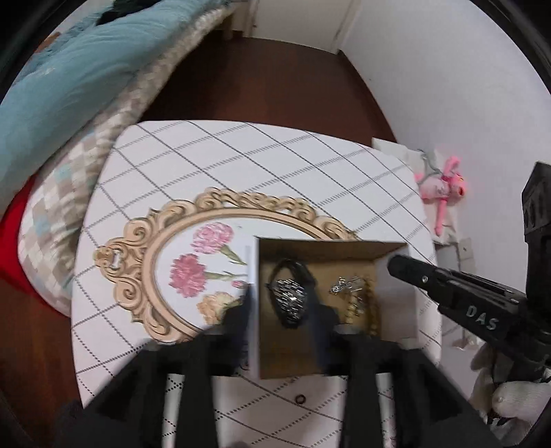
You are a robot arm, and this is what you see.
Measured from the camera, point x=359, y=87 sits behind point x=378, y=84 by 8.0 in.
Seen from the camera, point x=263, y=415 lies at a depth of 7.0 in.
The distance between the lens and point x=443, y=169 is 24.6 in.
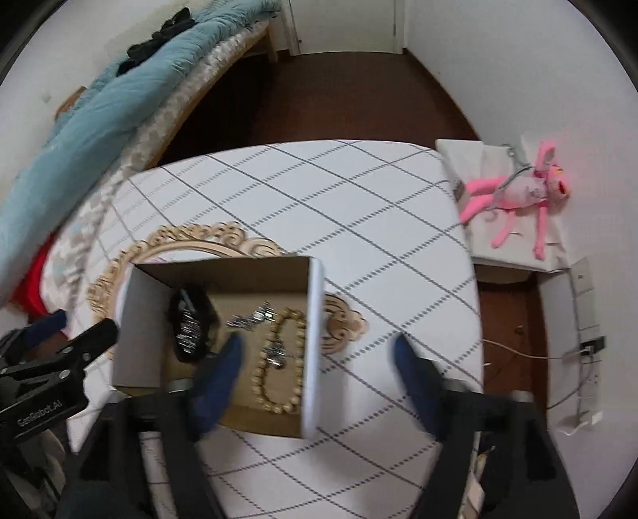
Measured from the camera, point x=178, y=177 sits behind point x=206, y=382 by 9.5 in.
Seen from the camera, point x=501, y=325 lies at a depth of 22.6 in.
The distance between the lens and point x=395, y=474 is 6.1 in.
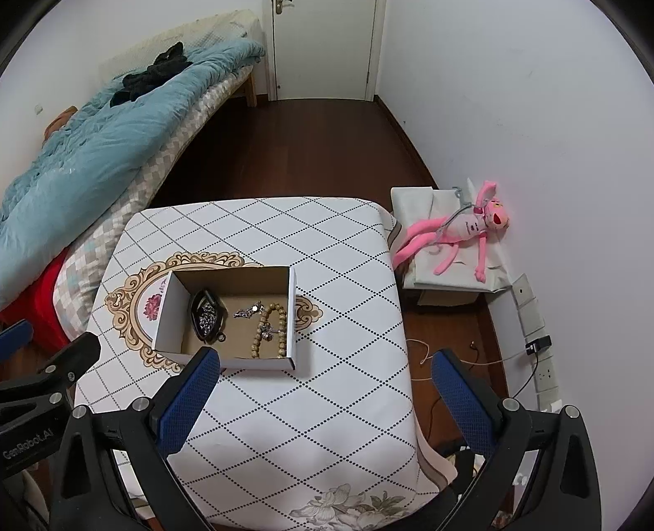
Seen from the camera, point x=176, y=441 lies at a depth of 2.3 in.
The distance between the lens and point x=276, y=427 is 10.6 in.
